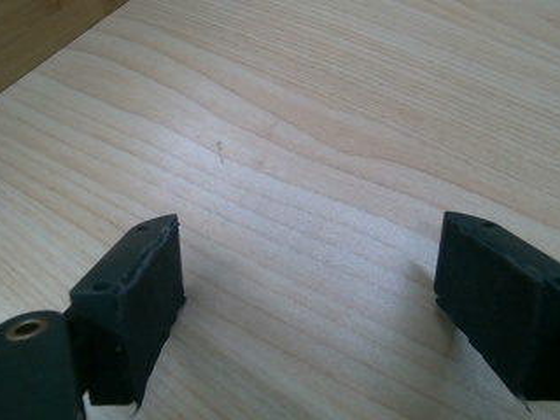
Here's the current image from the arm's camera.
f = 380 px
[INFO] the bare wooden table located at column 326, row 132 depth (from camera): 5in
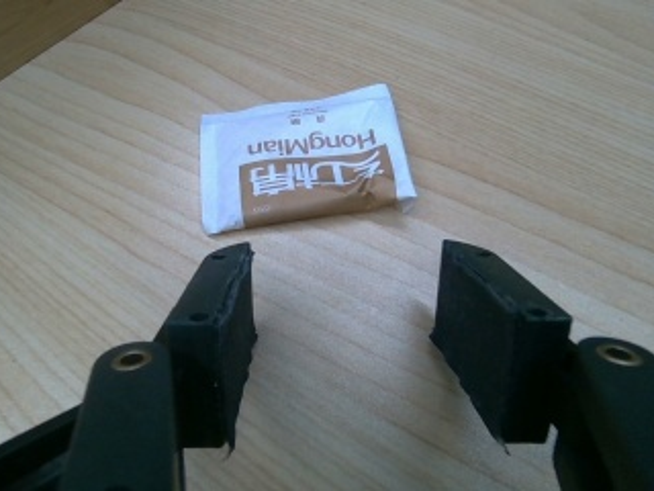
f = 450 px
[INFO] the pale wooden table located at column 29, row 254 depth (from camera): 5in
